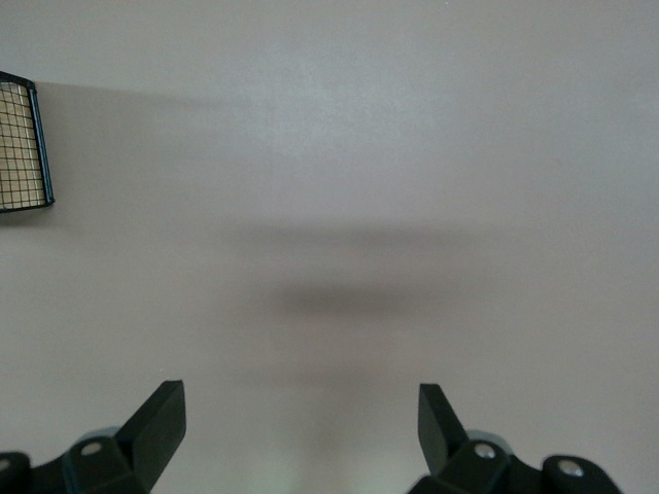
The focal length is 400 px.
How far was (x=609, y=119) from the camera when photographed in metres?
0.498

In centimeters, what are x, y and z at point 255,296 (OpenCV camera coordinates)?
(-10.6, 6.7, 55.2)

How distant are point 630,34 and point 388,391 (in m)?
0.553

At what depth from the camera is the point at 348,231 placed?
0.532 m

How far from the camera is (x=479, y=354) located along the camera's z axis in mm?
565

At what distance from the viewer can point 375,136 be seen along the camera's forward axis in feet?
1.663

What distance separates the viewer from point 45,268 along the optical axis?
54.9 centimetres

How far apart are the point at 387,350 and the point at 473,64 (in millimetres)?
392

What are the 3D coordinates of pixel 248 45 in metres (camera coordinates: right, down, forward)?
(-0.103, -0.250, 0.487)

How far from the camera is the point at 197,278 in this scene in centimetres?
54.8

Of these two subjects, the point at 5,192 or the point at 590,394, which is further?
the point at 590,394

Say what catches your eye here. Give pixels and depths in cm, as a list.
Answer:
- basket [23,149]: 49.2 cm

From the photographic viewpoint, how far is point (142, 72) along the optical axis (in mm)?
495

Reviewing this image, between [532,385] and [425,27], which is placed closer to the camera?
[425,27]

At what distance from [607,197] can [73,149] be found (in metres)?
0.701

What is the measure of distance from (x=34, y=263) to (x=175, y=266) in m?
0.199

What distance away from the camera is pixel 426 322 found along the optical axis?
0.556m

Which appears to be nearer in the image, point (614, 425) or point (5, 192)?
point (5, 192)
